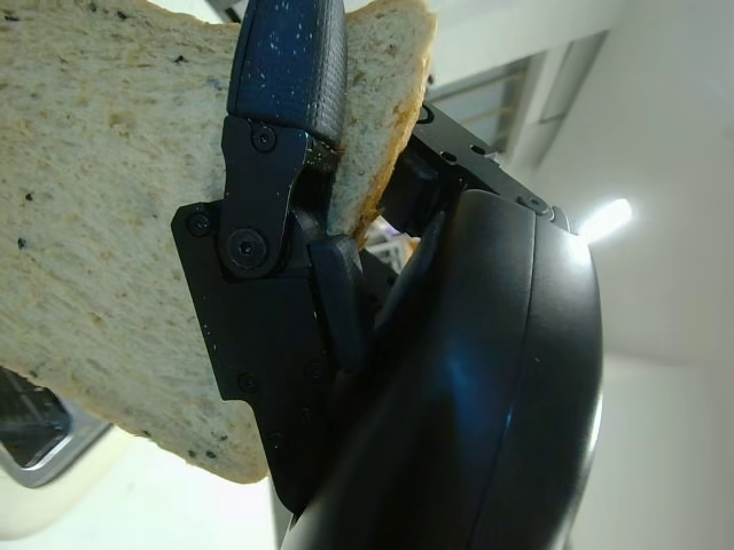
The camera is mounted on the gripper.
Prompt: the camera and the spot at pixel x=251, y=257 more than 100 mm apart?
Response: Nope

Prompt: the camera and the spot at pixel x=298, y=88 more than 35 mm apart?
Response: Yep

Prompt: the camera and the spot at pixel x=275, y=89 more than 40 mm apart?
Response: Yep

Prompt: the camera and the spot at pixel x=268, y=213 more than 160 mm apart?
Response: Nope

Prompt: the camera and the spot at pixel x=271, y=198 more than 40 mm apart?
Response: Yep

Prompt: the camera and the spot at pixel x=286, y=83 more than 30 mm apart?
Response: Yep

